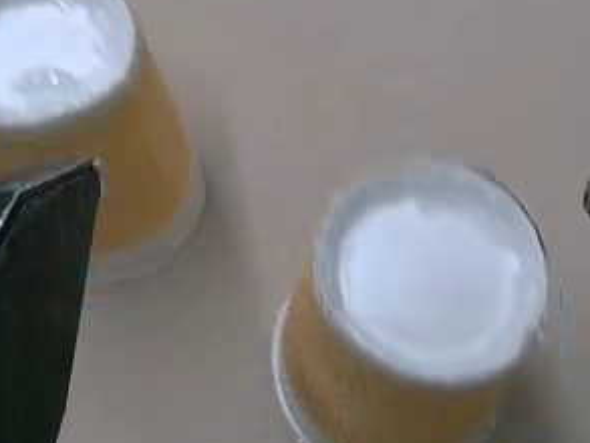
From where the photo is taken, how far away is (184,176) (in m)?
0.247

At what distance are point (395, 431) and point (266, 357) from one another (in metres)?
0.055

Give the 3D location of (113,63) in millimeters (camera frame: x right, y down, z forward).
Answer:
(-44, -39, 193)

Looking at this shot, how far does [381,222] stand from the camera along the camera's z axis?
0.598 ft

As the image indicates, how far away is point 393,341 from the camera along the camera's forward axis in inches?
6.66

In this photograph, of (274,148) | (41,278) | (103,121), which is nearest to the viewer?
(41,278)

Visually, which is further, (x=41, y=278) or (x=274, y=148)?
(x=274, y=148)

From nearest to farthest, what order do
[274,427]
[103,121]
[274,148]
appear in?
[103,121], [274,427], [274,148]

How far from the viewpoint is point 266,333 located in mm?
243

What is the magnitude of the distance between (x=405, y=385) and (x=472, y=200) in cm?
4.5

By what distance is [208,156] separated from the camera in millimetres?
272

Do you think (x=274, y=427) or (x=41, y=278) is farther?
(x=274, y=427)

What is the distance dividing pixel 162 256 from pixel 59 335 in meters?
0.168

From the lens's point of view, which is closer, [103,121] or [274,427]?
[103,121]

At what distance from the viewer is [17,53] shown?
0.193 metres

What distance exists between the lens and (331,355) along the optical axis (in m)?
0.187

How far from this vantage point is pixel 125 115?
0.203m

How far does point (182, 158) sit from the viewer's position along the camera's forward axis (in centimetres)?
24.6

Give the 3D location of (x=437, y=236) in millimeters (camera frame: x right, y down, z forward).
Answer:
(33, 3, 182)

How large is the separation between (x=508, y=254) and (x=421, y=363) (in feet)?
0.107

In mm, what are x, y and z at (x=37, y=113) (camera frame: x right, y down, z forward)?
(-61, -26, 188)

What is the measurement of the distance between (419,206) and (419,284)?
0.019 metres
